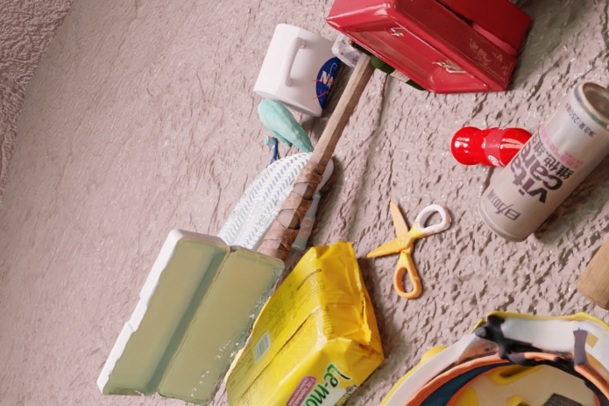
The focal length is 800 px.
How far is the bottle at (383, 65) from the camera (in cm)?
84.6
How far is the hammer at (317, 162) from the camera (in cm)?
91.4
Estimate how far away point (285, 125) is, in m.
1.032
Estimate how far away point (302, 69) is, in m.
0.980
